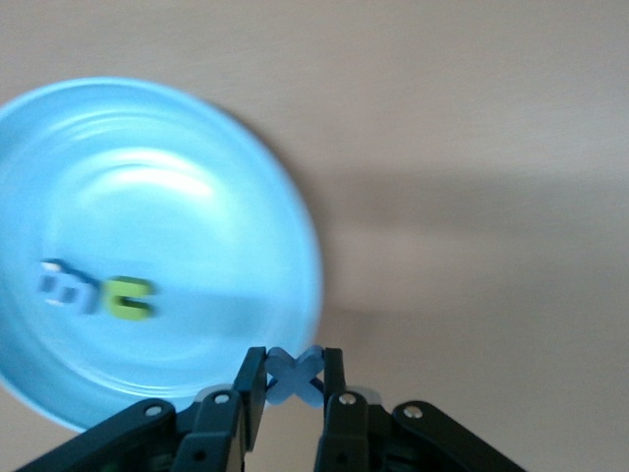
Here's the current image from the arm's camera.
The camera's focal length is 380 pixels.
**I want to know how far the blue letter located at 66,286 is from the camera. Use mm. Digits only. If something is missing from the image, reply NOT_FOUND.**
215

